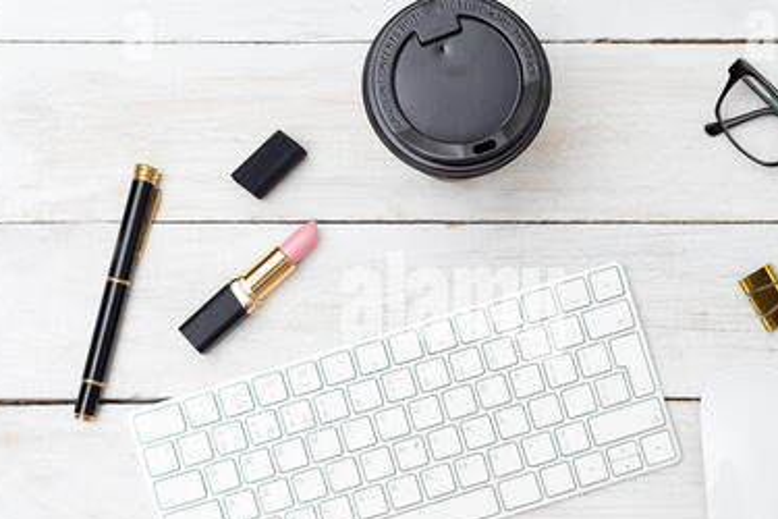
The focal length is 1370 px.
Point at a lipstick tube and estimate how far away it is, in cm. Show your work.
Pixel: (247, 291)
Edges: (189, 341), (316, 231)
Span in pixels = √((316 - 189)² + (341 - 231)²) = 168 px
Physical span ≈ 9.0 cm
Depth = focal length × physical span / span in pixels = 1370 × 9.0 / 168 = 73.4 cm
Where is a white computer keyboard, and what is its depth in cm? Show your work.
Pixel: (403, 436)
Edges: (158, 515), (648, 362)
Span in pixels = √((648 - 158)² + (515 - 362)²) = 513 px
Physical span ≈ 27.7 cm
Depth = focal length × physical span / span in pixels = 1370 × 27.7 / 513 = 74.0 cm
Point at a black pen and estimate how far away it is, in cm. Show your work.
Pixel: (119, 285)
Edges: (81, 418), (150, 167)
Span in pixels = √((150 - 81)² + (418 - 167)²) = 260 px
Physical span ≈ 14.0 cm
Depth = focal length × physical span / span in pixels = 1370 × 14.0 / 260 = 73.8 cm
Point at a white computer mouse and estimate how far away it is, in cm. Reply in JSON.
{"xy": [758, 472], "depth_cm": 73.6}
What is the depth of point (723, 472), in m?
0.738
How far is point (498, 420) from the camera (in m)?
0.745
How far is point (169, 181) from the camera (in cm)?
75.3
